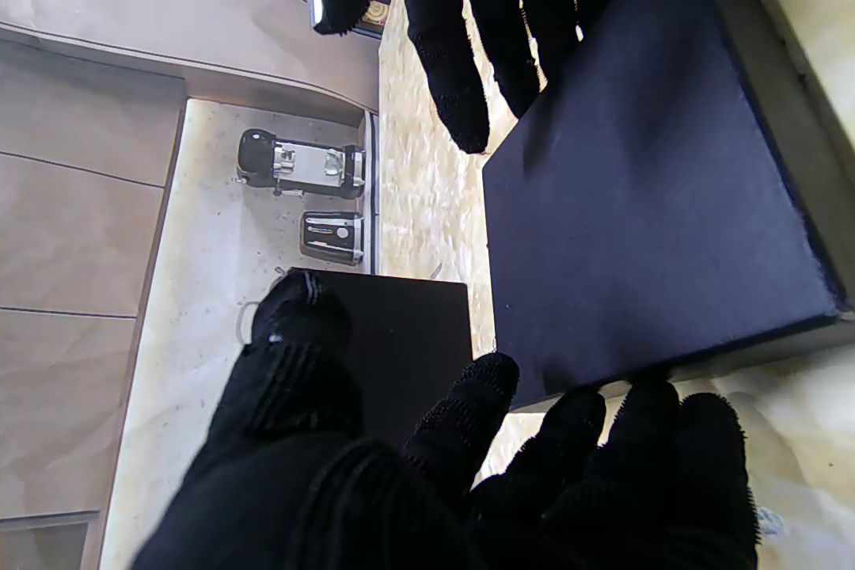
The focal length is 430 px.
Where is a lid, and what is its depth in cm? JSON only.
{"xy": [651, 207], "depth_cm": 13.6}
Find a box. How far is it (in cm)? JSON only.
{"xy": [413, 349], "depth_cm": 34.0}
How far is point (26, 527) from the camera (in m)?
0.441
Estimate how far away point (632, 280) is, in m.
0.142
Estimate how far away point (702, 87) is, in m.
0.120
